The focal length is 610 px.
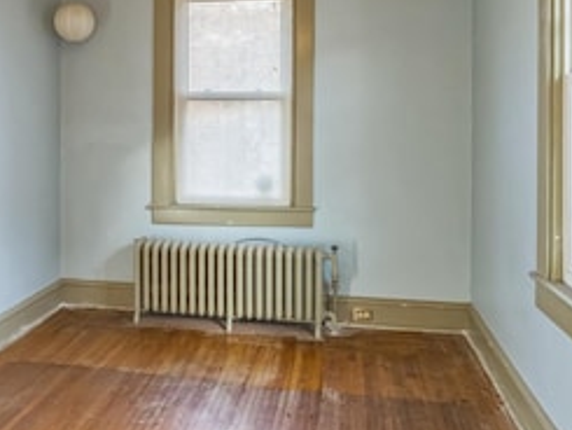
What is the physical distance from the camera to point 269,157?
416 cm

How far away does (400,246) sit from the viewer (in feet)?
13.6

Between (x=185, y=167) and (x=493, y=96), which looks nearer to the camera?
(x=493, y=96)

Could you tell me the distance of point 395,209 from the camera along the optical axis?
4120 mm

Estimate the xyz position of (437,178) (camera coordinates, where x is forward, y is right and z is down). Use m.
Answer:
(4.07, 0.95, -0.27)

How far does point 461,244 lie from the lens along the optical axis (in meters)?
4.12

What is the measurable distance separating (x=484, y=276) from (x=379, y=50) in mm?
1505

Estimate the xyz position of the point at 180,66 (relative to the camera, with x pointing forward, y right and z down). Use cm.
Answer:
(409, -74, -104)

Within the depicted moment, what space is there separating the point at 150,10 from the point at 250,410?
8.57 feet

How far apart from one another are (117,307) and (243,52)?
1973 mm

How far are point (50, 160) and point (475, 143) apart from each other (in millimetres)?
2803

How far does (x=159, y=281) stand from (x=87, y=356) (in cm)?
70

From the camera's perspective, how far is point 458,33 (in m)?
3.89

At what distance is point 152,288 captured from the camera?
13.5 feet

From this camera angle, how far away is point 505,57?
3081mm

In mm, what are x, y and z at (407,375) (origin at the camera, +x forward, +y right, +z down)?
(3520, 615, 808)

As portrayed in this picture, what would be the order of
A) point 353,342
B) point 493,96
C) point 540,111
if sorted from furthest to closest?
point 353,342, point 493,96, point 540,111

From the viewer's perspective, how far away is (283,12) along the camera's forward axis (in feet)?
13.0

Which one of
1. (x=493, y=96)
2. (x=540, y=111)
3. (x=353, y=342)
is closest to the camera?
(x=540, y=111)

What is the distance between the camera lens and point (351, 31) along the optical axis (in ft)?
12.9

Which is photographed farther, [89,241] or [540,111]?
[89,241]

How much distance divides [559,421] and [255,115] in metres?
2.45

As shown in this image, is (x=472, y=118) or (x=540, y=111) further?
(x=472, y=118)
